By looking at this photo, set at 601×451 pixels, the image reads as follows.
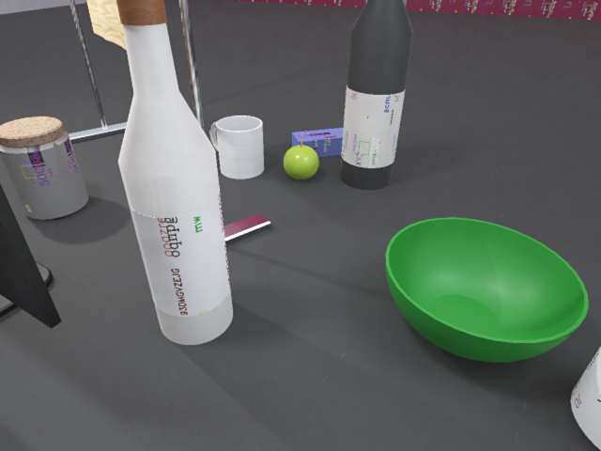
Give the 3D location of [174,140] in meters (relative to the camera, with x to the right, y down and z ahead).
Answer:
(-0.093, -0.062, 0.302)

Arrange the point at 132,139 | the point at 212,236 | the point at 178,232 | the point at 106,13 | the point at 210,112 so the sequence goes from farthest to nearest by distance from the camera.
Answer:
1. the point at 210,112
2. the point at 106,13
3. the point at 212,236
4. the point at 178,232
5. the point at 132,139

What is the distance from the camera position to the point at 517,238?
449 mm

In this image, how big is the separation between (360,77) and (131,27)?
0.380m

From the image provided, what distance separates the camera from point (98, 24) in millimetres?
606

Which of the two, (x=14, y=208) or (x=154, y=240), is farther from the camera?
(x=14, y=208)

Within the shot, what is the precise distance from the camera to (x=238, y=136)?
2.159 feet

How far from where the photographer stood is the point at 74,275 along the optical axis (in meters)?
0.490

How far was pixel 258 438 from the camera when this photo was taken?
1.084 ft

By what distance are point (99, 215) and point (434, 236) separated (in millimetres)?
467

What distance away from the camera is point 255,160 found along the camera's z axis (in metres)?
0.694

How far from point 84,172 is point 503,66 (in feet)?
4.488

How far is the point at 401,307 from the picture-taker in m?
0.383

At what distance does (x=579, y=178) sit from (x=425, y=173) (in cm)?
26.9

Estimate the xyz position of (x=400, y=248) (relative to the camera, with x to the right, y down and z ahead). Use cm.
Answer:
(11.0, 2.5, 45.3)

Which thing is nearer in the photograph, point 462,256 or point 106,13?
point 462,256

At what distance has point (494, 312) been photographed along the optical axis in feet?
1.455
